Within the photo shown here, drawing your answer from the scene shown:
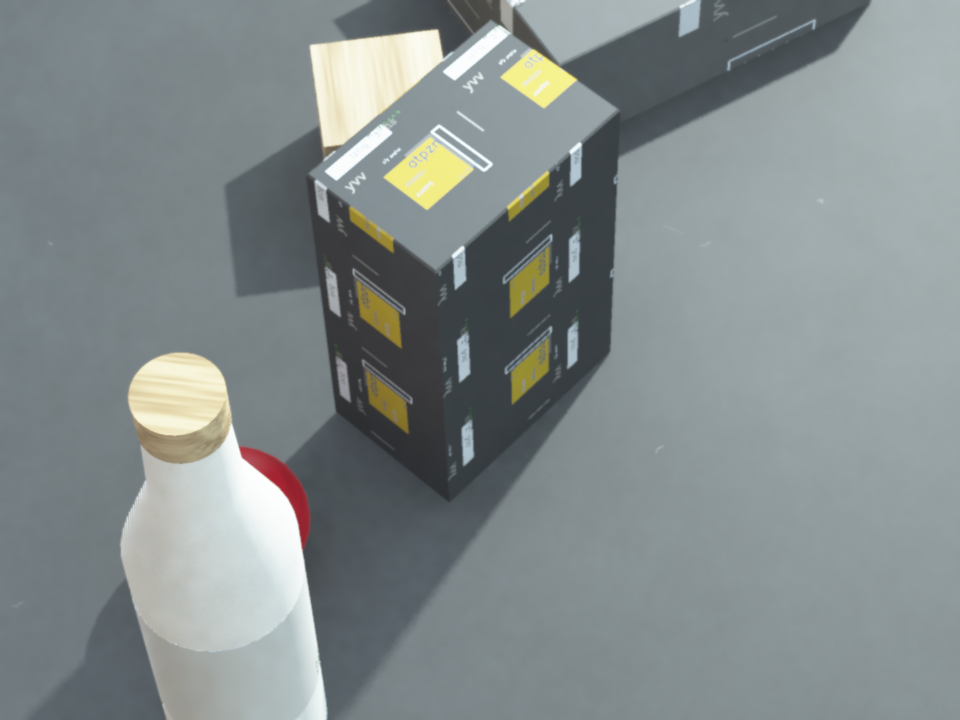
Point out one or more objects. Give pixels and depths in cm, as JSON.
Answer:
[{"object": "box", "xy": [468, 256], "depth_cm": 92.0}]

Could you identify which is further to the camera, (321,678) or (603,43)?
(603,43)

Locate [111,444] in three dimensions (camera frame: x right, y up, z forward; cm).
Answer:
(-15.0, -3.4, 106.1)

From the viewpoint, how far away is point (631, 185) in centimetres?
112.7

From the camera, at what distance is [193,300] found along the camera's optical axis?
1099 millimetres

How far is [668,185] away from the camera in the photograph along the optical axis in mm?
1127

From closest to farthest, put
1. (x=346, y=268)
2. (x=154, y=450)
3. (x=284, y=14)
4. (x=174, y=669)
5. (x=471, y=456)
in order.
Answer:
1. (x=154, y=450)
2. (x=174, y=669)
3. (x=346, y=268)
4. (x=471, y=456)
5. (x=284, y=14)

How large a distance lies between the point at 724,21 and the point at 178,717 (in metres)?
0.396

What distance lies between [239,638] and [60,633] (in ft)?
0.528

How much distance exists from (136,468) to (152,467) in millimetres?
241

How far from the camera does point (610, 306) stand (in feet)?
3.445

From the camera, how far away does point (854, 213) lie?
1.117 metres

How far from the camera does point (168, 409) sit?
0.797 metres

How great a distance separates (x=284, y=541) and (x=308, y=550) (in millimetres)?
166

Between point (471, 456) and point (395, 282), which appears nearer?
point (395, 282)

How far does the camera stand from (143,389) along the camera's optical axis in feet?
2.628

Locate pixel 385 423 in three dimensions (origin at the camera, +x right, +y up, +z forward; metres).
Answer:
(-0.038, -0.025, 1.035)

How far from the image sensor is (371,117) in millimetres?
1081
